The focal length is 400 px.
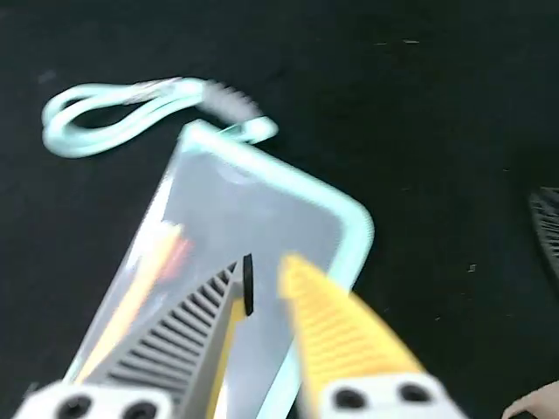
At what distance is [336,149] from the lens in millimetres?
256

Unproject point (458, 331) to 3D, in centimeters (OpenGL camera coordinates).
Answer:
(12.0, -8.1, -25.4)

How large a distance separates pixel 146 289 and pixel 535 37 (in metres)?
0.300

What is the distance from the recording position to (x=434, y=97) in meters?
0.259

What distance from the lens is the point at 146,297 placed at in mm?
246

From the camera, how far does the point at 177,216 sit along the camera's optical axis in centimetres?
24.7

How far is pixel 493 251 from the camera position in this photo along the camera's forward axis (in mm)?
257

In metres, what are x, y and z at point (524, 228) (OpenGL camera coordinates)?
(0.164, -0.015, -0.258)

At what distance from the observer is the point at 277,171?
0.248m

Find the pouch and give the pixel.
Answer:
(254, 210)

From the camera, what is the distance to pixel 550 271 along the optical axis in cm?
25.5

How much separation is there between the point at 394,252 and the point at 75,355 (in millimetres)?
211

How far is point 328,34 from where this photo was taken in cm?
25.8

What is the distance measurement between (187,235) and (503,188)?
8.06 inches

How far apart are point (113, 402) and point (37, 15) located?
0.271 meters
